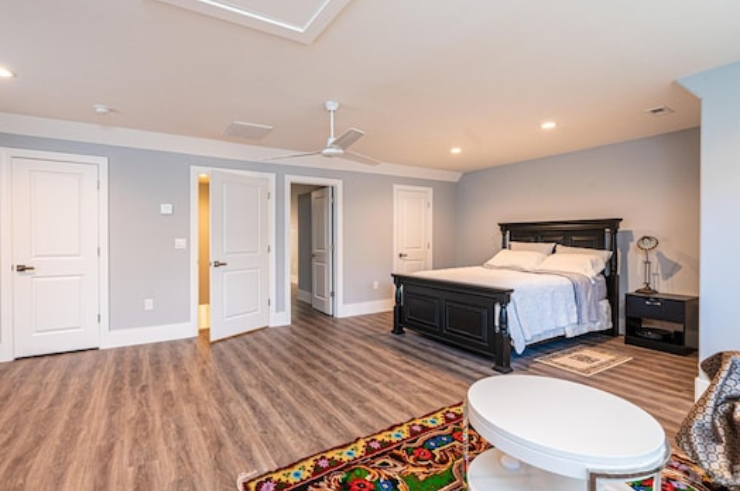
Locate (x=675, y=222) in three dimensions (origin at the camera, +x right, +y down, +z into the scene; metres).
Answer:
(3.45, -0.27, 4.38)

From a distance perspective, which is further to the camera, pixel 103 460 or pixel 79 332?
pixel 79 332

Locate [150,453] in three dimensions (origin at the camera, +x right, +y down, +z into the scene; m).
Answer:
(-1.24, 1.17, 2.04)

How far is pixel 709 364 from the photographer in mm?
2219

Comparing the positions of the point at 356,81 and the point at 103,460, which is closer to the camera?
the point at 103,460

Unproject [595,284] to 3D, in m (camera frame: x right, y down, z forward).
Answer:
(2.67, 0.46, 4.57)

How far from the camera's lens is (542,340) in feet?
13.1

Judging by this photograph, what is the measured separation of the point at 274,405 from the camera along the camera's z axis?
8.78 ft

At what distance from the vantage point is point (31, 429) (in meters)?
2.25

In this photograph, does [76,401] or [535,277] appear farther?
[535,277]

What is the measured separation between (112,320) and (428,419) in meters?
3.59

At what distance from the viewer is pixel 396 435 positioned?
226 centimetres

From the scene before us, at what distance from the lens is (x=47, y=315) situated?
3699 millimetres

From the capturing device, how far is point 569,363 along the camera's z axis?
3.68 metres

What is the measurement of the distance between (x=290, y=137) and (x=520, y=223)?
3.62 meters

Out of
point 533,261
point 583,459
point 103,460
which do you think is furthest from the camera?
point 533,261

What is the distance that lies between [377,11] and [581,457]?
2142mm

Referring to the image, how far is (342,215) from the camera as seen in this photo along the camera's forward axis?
561 cm

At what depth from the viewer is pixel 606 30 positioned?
2.21m

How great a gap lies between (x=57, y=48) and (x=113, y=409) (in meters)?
2.43

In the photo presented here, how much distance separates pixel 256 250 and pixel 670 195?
4.97 m

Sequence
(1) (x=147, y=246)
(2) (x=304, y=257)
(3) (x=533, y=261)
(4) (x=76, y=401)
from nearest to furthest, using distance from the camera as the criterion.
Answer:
(4) (x=76, y=401) < (1) (x=147, y=246) < (3) (x=533, y=261) < (2) (x=304, y=257)

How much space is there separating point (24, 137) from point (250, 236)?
244 centimetres
